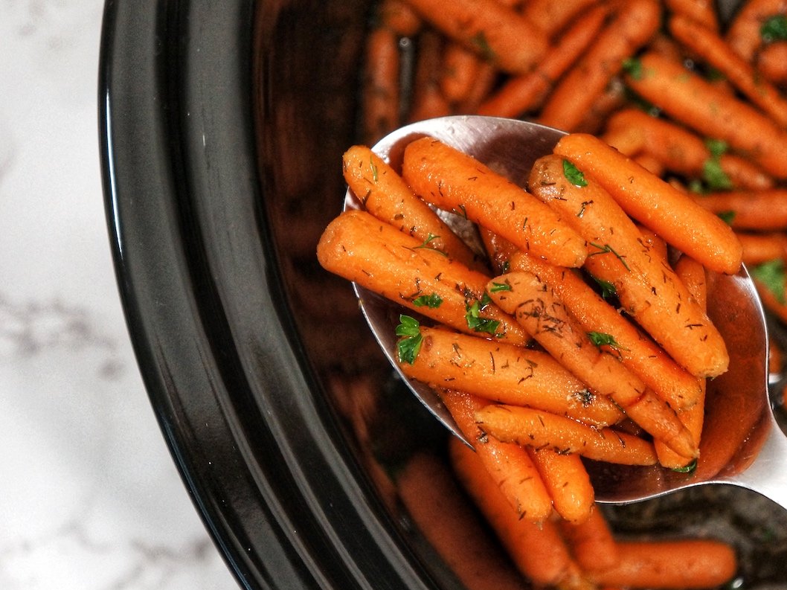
Question: how long the baby carrot at (632, 266) is? [m] Roughly is fine.
Answer: Roughly 0.06 metres.

Question: how long is the glazed carrot at (506, 376)
[m] Roughly is fine.
Answer: Roughly 0.05 metres.

